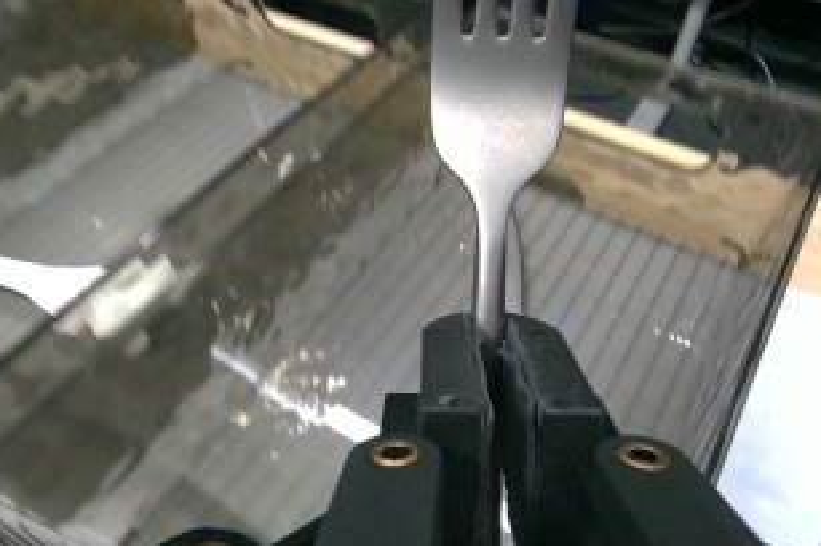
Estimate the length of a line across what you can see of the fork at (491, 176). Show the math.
Actual span ≈ 4.5 cm
Endpoints: (480, 324), (502, 35)
Apparent span = sqrt((502 - 480)^2 + (324 - 35)^2) = 290 px
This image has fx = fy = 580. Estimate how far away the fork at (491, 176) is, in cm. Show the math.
Distance from the camera = focal length * actual span / apparent span = 580 * 4.5 / 290 = 9.0 cm
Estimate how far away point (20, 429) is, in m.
0.160
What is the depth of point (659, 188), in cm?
26.7
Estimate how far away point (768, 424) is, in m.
0.219
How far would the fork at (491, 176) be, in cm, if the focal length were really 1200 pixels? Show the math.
Distance from the camera = focal length * actual span / apparent span = 1200 * 4.5 / 290 = 18.6 cm
